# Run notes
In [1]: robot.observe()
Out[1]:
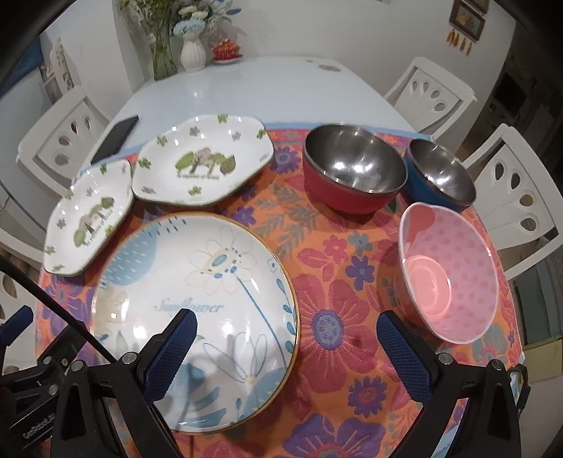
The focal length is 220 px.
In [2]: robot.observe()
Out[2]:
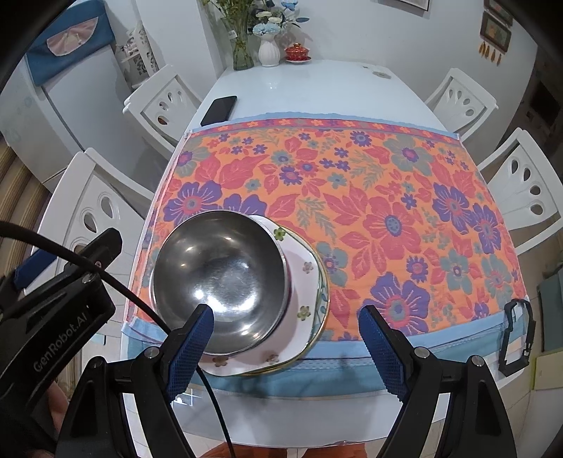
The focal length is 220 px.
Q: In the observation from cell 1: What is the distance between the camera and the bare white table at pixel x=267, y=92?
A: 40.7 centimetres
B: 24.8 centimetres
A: A
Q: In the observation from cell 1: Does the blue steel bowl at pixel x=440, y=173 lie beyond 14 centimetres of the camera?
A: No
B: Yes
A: B
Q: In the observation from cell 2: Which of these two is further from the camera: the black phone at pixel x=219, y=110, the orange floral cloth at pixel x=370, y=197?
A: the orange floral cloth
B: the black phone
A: B
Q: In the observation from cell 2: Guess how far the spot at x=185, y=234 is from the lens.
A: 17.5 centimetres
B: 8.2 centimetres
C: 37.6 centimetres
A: A
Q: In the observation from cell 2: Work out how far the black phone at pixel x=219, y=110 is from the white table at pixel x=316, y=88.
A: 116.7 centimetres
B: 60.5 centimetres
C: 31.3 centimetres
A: C
